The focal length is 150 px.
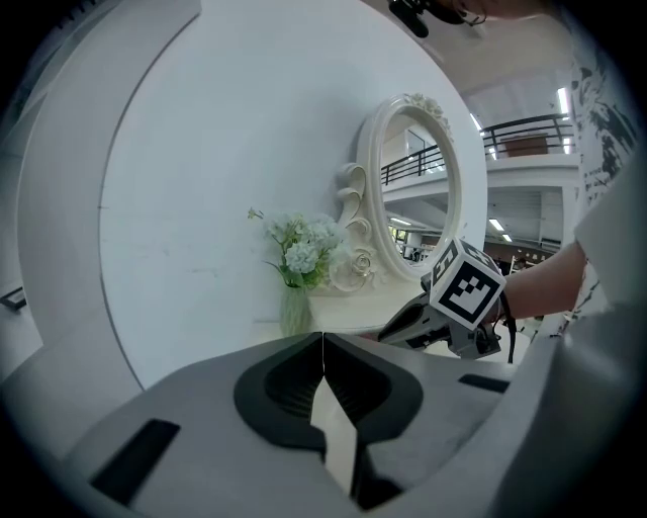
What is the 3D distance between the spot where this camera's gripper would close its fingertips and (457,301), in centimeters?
13.6

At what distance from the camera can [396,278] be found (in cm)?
43.9

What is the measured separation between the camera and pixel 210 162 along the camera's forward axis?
26.4 centimetres

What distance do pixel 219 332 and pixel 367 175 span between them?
0.548 m

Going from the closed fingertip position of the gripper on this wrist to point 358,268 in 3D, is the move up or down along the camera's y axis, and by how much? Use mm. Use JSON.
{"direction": "up", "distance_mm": 30}

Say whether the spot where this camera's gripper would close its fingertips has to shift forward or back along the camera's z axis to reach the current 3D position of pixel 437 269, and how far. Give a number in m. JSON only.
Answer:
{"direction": "forward", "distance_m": 0.068}

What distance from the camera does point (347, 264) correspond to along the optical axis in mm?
365

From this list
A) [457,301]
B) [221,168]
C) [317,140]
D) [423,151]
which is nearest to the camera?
[457,301]

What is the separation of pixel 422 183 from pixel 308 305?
413.4 cm

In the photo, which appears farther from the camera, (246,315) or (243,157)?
(246,315)

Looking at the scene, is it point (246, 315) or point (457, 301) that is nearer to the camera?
point (457, 301)

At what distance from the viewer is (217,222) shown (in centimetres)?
29.9

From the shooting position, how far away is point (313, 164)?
13.46 inches

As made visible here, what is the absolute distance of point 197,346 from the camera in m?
0.324

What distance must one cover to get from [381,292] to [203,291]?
18.74 inches

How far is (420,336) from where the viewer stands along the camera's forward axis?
0.573 feet

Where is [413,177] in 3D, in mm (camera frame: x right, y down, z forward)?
(2361, -2115, 3367)

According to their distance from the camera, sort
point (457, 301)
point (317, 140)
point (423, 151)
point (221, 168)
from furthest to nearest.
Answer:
point (423, 151) > point (317, 140) > point (221, 168) > point (457, 301)

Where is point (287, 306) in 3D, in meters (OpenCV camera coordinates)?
(-0.072, 0.097, 0.303)

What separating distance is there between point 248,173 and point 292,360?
36.8 centimetres

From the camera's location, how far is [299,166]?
33.3cm

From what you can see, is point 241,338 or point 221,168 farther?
point 241,338

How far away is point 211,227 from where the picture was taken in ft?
0.972

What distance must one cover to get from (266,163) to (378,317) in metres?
0.426

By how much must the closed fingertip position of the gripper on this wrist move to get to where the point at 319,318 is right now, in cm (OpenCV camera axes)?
(-1.4, 5.9, 16.8)

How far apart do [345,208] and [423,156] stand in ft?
15.500

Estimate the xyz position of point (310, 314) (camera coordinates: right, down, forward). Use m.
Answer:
(-0.024, 0.110, 0.296)
